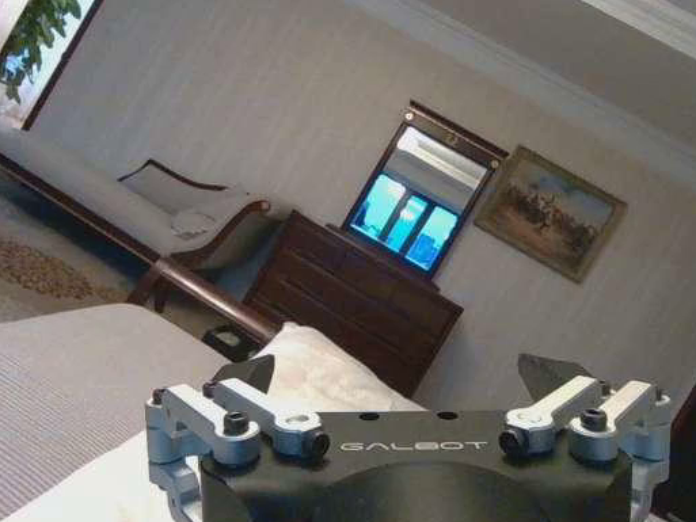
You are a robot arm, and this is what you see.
pixel [50, 246] → pixel [634, 236] length (metres): 3.53
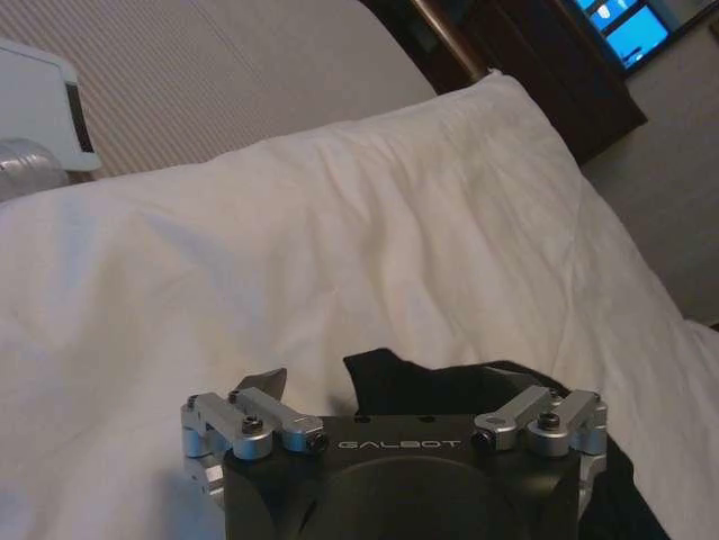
pixel [466, 246] → pixel [28, 25] length (metres): 0.48
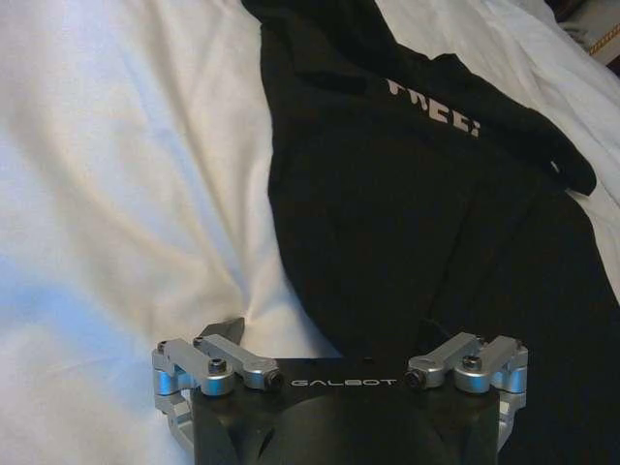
pixel [78, 346] → pixel [118, 52] length (metres): 0.19
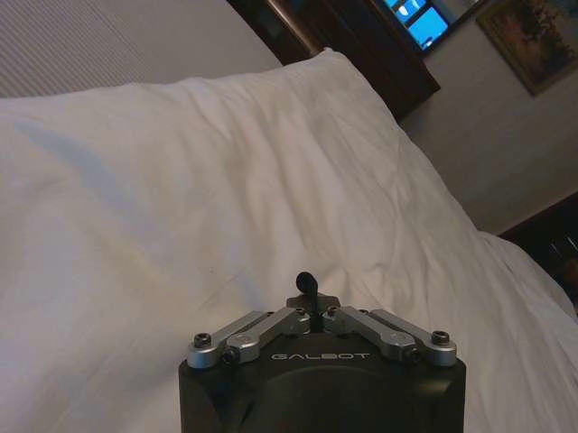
pixel [522, 170] → pixel [537, 235] length (metres): 0.61
